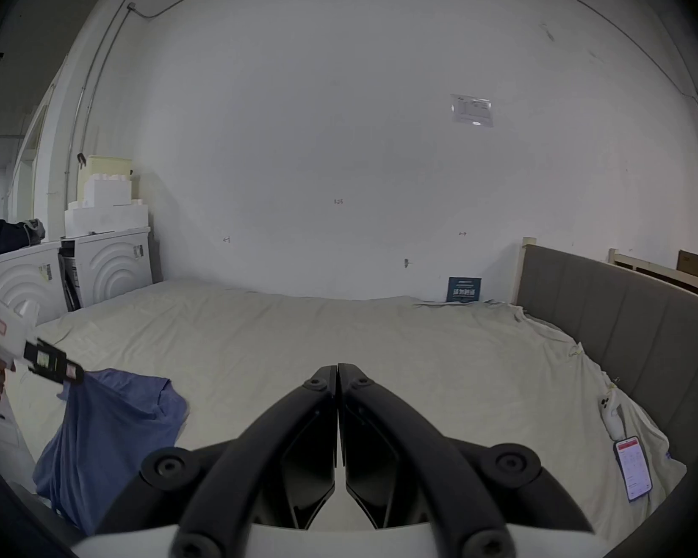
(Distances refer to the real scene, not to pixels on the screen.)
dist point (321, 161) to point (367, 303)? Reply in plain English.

Looks like 27.8 in.

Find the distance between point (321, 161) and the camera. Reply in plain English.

It's roughly 41.8 in from the lens.

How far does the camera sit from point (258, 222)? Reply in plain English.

Somewhere near 46.3 in.

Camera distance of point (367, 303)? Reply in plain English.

It's about 42.4 in away.

